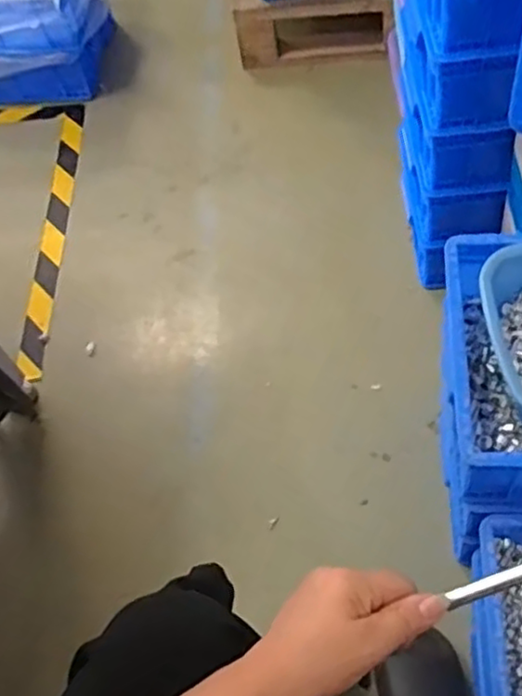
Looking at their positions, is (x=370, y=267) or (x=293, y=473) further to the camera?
(x=370, y=267)

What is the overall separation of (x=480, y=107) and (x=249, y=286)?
1.616 ft

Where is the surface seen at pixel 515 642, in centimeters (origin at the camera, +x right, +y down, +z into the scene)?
(28.0, 32.5, 68.9)

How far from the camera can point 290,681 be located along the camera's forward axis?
1.225 ft

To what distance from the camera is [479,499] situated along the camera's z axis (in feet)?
2.39

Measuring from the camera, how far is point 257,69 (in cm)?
160.2

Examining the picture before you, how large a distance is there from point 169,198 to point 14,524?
71.2 centimetres

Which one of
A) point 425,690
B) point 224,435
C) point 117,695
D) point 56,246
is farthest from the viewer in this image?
point 56,246

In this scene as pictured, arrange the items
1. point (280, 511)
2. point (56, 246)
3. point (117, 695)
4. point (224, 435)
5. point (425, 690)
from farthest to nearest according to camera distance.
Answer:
point (56, 246), point (224, 435), point (280, 511), point (425, 690), point (117, 695)

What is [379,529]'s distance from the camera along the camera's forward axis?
3.154 feet

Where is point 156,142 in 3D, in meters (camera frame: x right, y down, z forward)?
(-0.203, -0.411, 1.551)

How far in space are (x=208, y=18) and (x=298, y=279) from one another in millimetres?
890

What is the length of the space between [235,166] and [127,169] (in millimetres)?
225

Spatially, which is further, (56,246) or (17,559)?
(56,246)

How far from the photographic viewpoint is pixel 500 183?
3.330ft

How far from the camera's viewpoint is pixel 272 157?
4.597 feet

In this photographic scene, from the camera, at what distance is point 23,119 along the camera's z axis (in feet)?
5.34

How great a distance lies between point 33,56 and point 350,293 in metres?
0.89

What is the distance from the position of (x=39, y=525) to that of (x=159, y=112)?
93.7 centimetres

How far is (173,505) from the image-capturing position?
3.420 feet

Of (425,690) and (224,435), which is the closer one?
(425,690)

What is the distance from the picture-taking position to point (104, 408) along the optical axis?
3.811 feet

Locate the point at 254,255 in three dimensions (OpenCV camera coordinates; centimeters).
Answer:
(-0.3, -15.4, 127.1)
